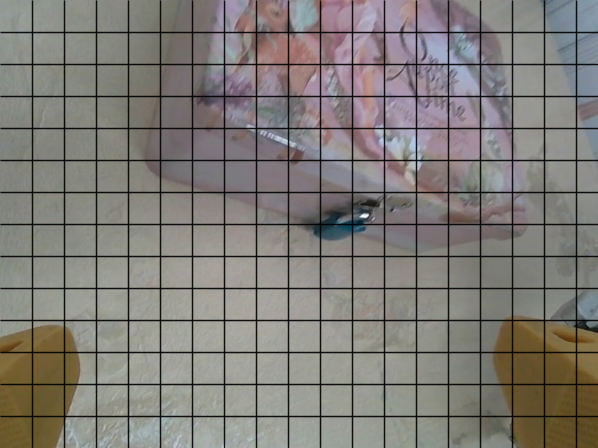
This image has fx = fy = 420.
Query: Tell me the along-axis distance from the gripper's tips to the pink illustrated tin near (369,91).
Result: 16.3 centimeters
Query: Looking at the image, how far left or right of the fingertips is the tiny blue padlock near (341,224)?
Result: Right by 3.7 centimeters
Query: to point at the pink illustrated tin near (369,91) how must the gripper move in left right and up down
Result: Right by 4.8 centimeters, then up by 1.6 centimeters
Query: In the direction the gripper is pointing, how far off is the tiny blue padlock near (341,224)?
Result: 15.1 centimeters
